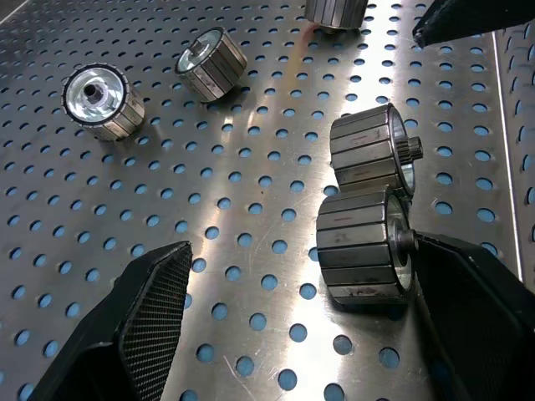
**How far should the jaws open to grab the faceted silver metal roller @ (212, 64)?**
37 mm

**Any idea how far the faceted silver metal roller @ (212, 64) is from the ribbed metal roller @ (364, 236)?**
130 mm

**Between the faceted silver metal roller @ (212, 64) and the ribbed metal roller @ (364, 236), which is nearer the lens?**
the ribbed metal roller

